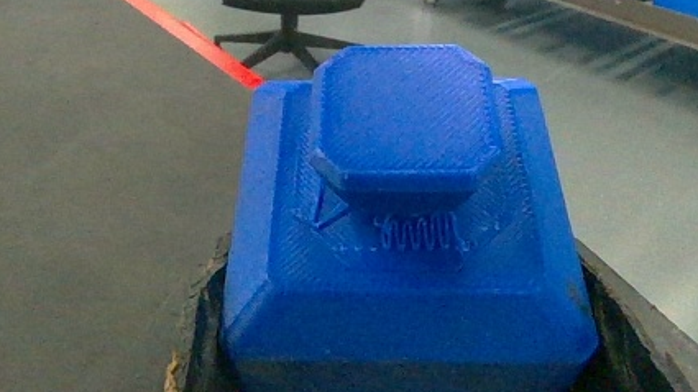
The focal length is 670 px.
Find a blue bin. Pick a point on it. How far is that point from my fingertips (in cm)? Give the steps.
Where the fingertips would meet: pixel (386, 264), depth ≈ 10.0 cm
Blue bin: pixel (406, 312), depth ≈ 7.3 cm
Ahead = object depth - fingertip depth = 7.3 - 10.0 = -2.7 cm
Right of the fingertips ≈ 0.0 cm
Down from the fingertips ≈ -0.1 cm
Straight-line distance = √(ahead² + right² + down²) = √((-2.7)² + 0.0² + (-0.1)²) = 2.7 cm
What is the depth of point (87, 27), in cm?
88.5
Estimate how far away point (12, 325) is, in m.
0.42
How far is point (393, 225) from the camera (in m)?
0.08
